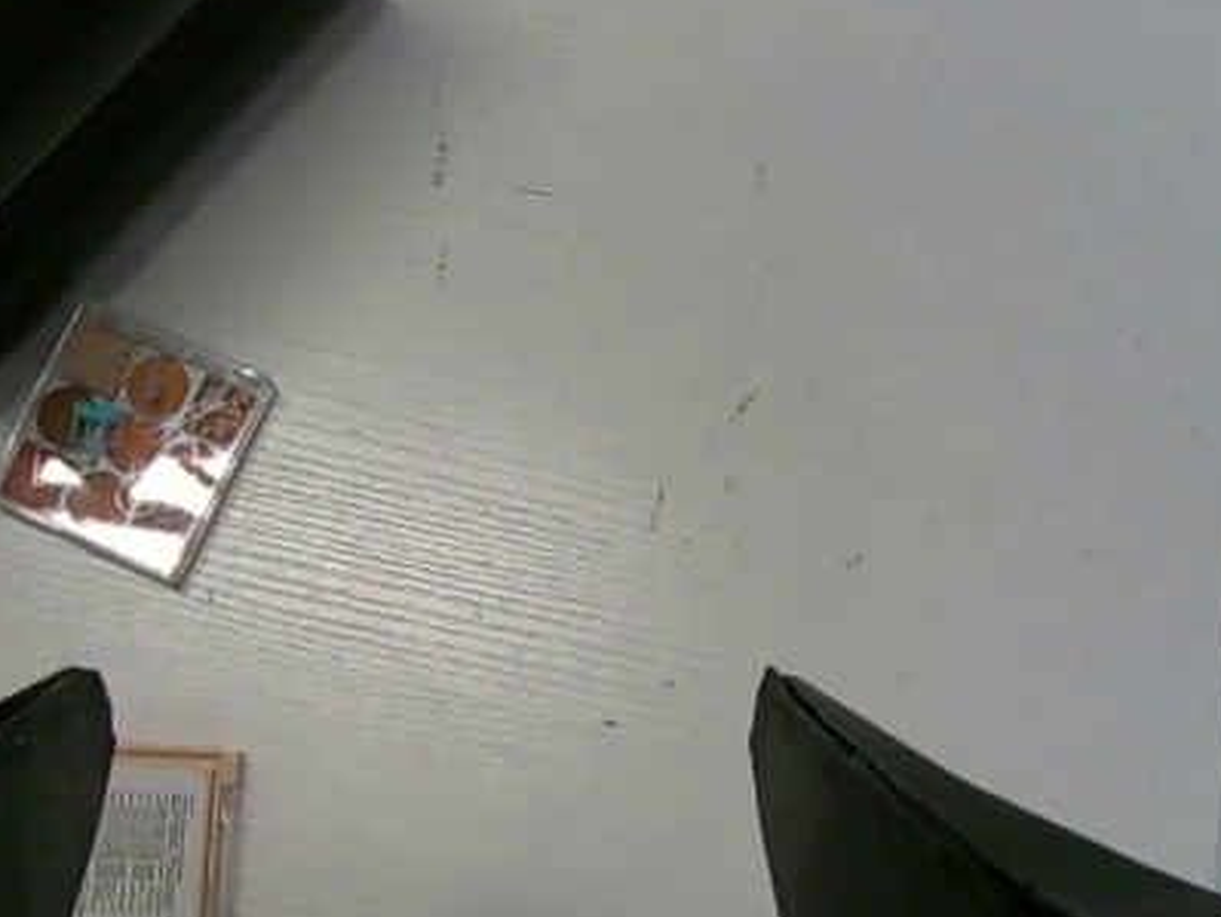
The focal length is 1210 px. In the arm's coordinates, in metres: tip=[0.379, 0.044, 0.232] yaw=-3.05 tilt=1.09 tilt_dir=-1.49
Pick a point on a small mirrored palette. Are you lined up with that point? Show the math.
Small mirrored palette: pixel (133, 443)
Spot straight below the gripper: (437, 766)
Offset right in the image: about -0.095 m
Offset up in the image: about 0.098 m
Image right, in the arm's axes = (cos(yaw), sin(yaw)) = (cos(-3.05), sin(-3.05)) = (-0.996, -0.091)
Image up, in the arm's axes = (-sin(yaw), cos(yaw)) = (0.091, -0.996)
Move = offset right * image right + offset up * image up = -0.095 * (-0.996, -0.091) + 0.098 * (0.091, -0.996) = (0.104, -0.089) m
Goal = tip + move = (0.379, 0.044) + (0.104, -0.089) = (0.483, -0.045) m
Distance to move = sqrt(0.104^2 + (-0.089)^2) = 0.137 m
Lined up (within 0.02 m)? 0.137 >= 0.02, so no
